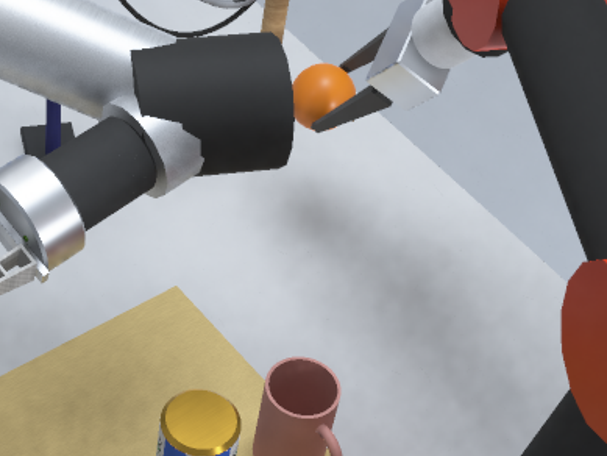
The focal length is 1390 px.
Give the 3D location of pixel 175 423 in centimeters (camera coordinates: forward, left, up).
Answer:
(111.5, 10.3, -15.7)

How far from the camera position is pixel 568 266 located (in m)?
2.44

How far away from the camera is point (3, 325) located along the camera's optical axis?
1311 mm

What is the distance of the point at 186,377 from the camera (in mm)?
1300

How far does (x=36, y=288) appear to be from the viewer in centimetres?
134.8

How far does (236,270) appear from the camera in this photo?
4.594 feet

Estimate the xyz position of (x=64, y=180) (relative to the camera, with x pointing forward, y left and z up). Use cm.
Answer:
(97.4, 16.9, 3.4)

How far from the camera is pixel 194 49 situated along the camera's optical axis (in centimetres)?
103.2

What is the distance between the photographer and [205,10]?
5.516 feet

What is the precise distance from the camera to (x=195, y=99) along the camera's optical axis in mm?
1012

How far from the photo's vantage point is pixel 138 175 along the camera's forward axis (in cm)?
100.5
